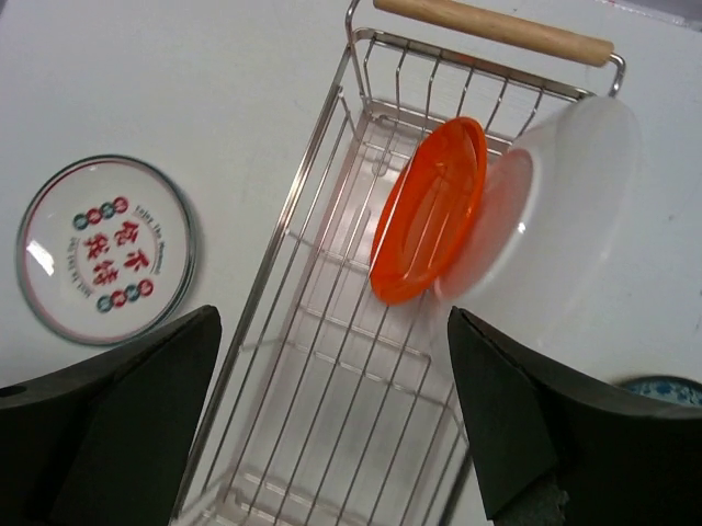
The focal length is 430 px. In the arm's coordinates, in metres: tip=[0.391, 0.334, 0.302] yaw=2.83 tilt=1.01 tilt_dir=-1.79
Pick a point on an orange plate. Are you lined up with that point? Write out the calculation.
Orange plate: at (437, 191)
Where the gripper would land if lowered straight down: (384, 318)
Offset right in the picture ≈ 0.048 m
Offset up in the picture ≈ 0.104 m
Picture right, in the arm's axes = (cos(yaw), sin(yaw)) = (cos(2.83), sin(2.83)) = (-0.952, 0.307)
Picture up, in the arm's axes = (-sin(yaw), cos(yaw)) = (-0.307, -0.952)
Move = offset right * picture right + offset up * picture up = 0.048 * (-0.952, 0.307) + 0.104 * (-0.307, -0.952) = (-0.078, -0.084) m
Target = tip + move = (0.391, 0.334) + (-0.078, -0.084) = (0.313, 0.250) m
Length of the move = sqrt((-0.078)^2 + (-0.084)^2) = 0.115 m
Lined up (within 0.02 m)? 0.115 >= 0.02, so no
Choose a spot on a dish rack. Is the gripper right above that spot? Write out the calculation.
Dish rack: at (332, 422)
Where the gripper would land if lowered straight down: (384, 318)
Offset right in the picture ≈ -0.050 m
Offset up in the picture ≈ -0.100 m
Picture right, in the arm's axes = (cos(yaw), sin(yaw)) = (cos(2.83), sin(2.83)) = (-0.952, 0.307)
Picture up, in the arm's axes = (-sin(yaw), cos(yaw)) = (-0.307, -0.952)
Move = offset right * picture right + offset up * picture up = -0.050 * (-0.952, 0.307) + (-0.100) * (-0.307, -0.952) = (0.078, 0.080) m
Target = tip + move = (0.391, 0.334) + (0.078, 0.080) = (0.469, 0.414) m
Length of the move = sqrt(0.078^2 + 0.080^2) = 0.112 m
Lined up (within 0.02 m)? 0.112 >= 0.02, so no
